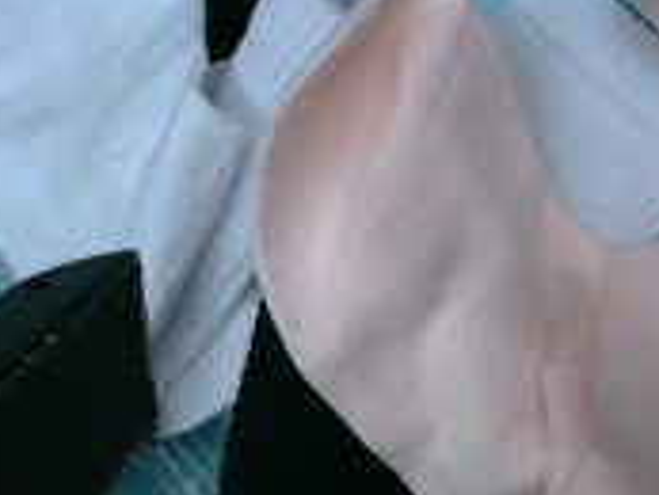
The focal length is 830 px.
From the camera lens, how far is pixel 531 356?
17.3cm

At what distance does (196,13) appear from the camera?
21.0 centimetres

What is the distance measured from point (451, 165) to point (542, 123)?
41mm

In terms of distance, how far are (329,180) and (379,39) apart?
1.23 inches

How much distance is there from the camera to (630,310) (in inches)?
6.00

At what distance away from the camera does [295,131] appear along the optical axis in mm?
171

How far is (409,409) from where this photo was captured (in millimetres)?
176

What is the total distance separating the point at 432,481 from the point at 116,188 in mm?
99

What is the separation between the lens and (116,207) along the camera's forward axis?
20.3 centimetres

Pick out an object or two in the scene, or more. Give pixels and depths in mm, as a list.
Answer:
- pink sock [542,420]: 171 mm

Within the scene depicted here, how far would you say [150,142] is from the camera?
7.74 inches

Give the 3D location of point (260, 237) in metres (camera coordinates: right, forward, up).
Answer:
(-0.013, 0.173, 0.002)

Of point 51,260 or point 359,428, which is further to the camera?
point 51,260

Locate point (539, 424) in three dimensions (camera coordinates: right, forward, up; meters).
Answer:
(0.044, 0.171, -0.038)

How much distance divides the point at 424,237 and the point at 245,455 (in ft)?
0.203

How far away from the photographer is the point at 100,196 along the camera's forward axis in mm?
207

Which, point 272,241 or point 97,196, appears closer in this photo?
point 272,241

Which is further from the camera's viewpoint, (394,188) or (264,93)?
(264,93)
